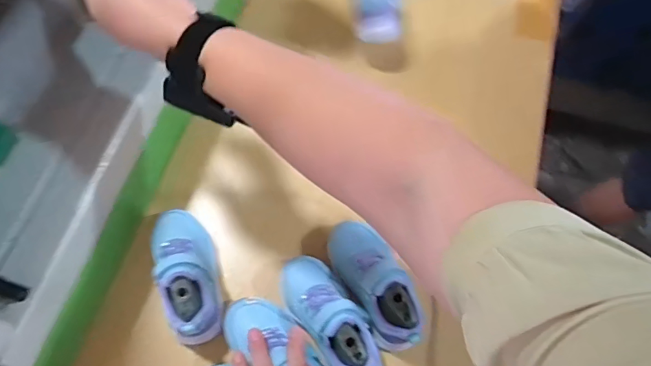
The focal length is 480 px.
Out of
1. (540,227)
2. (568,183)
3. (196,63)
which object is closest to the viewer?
(540,227)

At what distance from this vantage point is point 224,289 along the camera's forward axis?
56.6 centimetres

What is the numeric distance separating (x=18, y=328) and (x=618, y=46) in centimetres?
137.5

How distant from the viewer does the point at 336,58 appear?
28.09 inches

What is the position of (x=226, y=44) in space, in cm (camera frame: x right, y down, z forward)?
(-7.5, -10.5, 36.1)

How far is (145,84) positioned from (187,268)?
20.6 cm

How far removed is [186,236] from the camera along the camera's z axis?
55.4 cm

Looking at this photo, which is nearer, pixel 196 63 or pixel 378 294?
pixel 196 63

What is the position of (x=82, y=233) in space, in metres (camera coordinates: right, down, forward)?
(-0.240, 0.050, 0.472)

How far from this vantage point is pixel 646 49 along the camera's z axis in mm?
1113

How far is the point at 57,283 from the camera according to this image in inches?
17.76

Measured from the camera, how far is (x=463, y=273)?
267 millimetres

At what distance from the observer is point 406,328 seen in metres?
0.493

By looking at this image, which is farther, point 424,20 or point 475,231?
point 424,20

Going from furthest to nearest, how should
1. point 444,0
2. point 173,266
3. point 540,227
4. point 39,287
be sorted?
point 444,0, point 173,266, point 39,287, point 540,227

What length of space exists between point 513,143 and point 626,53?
28.97 inches

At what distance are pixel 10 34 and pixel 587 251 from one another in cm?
47.2

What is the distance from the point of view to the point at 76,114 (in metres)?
0.527

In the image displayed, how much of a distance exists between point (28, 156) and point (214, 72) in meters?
0.249

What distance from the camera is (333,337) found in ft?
1.577

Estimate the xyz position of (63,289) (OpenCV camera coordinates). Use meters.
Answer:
(-0.254, 0.103, 0.462)

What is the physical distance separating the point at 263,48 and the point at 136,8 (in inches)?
4.49

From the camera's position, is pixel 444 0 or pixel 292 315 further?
pixel 444 0
